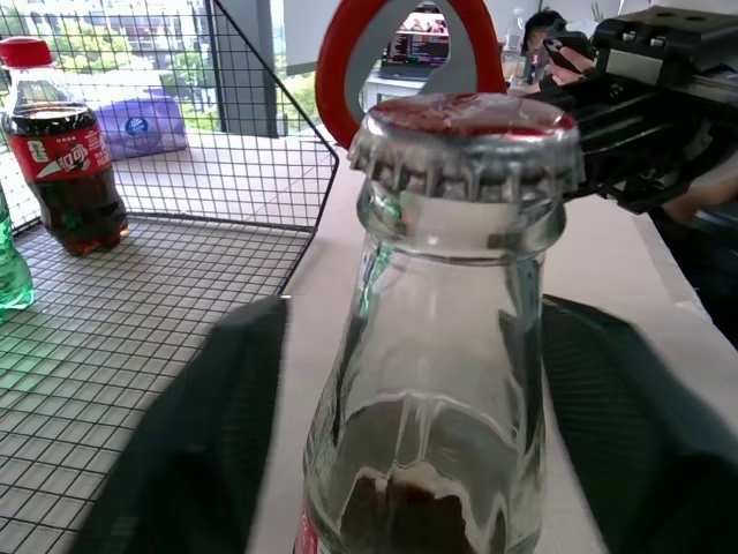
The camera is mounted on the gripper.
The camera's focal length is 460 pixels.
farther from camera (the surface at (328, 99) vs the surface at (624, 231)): surface at (624, 231)
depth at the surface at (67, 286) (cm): 33.0
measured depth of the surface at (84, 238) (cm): 35.7
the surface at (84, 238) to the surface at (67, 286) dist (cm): 4.6
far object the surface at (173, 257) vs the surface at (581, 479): surface at (173, 257)
